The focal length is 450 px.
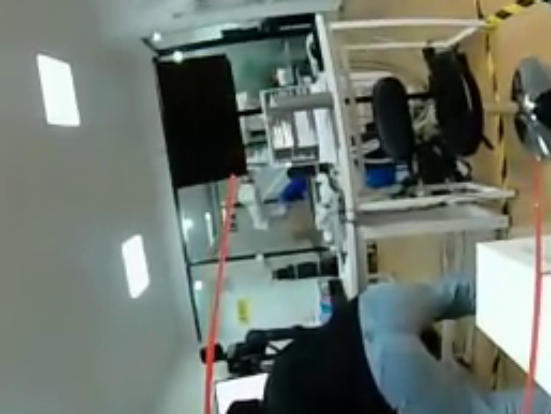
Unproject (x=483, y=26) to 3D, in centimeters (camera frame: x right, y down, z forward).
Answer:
(88.8, -78.7, 166.7)

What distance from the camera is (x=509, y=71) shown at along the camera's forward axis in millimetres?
1625

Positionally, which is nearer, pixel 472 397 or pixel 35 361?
pixel 472 397

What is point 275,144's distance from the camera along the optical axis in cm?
204.2

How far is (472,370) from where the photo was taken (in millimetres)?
2239

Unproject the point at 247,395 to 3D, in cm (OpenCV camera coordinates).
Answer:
(-13.1, 97.9, 221.3)

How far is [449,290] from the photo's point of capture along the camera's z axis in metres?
1.481

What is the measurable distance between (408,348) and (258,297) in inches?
162.41

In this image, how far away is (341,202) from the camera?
177.2cm

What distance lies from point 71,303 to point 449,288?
270.6 cm

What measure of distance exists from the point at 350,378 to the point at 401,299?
0.976 feet

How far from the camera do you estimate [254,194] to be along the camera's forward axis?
3.078 meters

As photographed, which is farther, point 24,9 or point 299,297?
point 299,297

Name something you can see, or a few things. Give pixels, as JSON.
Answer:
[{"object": "tape", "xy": [206, 389]}]

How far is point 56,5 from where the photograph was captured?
3415 mm

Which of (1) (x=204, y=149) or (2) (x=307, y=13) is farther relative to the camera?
(2) (x=307, y=13)

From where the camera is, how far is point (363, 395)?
1.333 meters

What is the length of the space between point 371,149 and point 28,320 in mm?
2481
